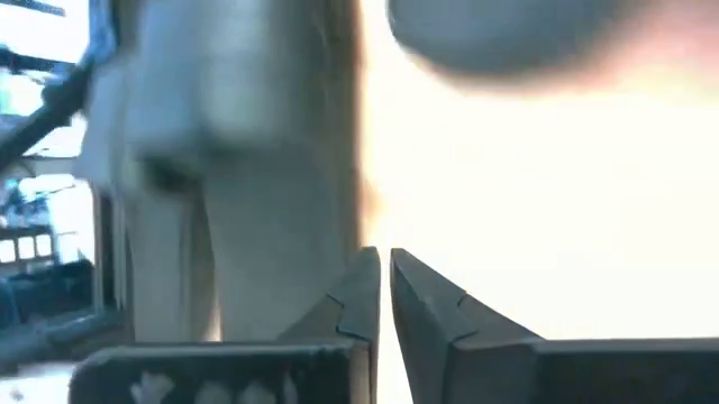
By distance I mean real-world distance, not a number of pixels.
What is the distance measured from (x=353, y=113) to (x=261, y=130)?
4.2cm

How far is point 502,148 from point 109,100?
0.21 meters

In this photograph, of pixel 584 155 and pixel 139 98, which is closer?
pixel 584 155

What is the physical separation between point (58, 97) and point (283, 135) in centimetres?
18.0

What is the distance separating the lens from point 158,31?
0.509 ft

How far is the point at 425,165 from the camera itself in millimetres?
152

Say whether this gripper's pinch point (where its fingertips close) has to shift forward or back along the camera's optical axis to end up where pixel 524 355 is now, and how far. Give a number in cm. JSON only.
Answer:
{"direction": "back", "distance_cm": 7.2}

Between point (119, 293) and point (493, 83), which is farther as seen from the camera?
point (119, 293)

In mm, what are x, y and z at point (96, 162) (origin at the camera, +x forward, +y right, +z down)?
(208, -151, -23)

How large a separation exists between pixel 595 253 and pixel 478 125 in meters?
0.06

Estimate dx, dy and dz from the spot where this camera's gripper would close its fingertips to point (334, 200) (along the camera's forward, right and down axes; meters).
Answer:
(0.051, -0.021, -0.019)

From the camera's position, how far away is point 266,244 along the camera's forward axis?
0.17 m

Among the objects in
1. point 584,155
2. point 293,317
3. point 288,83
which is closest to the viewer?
point 584,155

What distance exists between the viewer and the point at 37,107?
22.1 cm

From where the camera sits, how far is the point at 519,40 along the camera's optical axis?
0.12m

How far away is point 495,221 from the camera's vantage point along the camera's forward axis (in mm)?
136

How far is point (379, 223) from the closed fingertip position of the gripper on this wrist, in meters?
0.06

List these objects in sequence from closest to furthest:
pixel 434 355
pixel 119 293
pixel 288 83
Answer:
pixel 434 355, pixel 288 83, pixel 119 293

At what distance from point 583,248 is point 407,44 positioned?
0.10 m

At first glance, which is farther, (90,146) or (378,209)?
(90,146)

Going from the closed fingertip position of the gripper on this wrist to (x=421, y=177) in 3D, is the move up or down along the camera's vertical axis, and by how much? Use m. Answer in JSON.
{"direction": "up", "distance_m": 0.029}

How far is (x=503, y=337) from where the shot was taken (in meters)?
0.06

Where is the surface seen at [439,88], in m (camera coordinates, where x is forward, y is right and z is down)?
(0.144, 0.032, -0.045)

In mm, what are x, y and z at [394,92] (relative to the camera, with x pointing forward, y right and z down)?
(157, 16, -47)

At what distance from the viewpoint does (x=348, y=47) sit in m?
0.16

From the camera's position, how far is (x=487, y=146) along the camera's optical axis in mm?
135

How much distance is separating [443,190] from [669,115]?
0.07m
